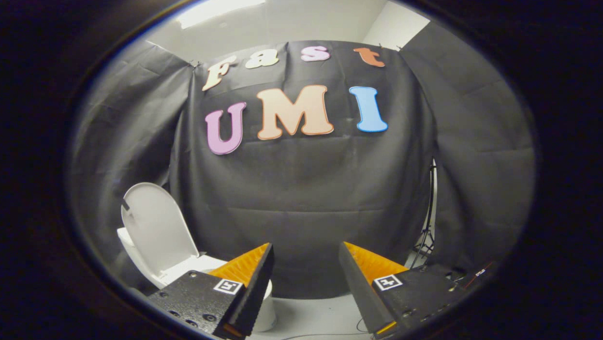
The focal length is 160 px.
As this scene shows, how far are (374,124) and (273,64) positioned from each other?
750 mm

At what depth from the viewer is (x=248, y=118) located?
2.483 ft

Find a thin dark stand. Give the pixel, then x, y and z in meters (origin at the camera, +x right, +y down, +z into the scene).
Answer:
[429,224], at (0.870, 0.421, 0.725)

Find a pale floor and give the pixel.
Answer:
[313, 316]

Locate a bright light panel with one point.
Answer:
(220,8)

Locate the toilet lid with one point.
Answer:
[156, 229]

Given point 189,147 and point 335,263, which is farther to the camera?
point 189,147

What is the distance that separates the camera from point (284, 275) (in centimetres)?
65.9

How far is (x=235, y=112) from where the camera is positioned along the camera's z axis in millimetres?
770

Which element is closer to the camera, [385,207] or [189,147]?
[385,207]

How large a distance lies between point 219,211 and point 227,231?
132 millimetres

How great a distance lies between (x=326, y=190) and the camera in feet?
2.23

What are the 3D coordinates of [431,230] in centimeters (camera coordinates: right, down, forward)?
(93.0, 49.0, 73.0)

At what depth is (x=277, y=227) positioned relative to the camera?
0.69 m

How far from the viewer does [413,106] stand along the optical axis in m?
0.66

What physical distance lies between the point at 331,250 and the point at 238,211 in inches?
20.18

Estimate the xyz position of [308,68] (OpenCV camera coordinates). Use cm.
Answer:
(3.1, -70.3, 73.8)

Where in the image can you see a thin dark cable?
(332, 334)

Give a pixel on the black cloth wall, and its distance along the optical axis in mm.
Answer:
(304, 200), 686 mm

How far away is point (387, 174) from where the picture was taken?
65.0 cm

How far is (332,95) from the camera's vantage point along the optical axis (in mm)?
721

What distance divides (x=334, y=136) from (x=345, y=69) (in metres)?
0.53
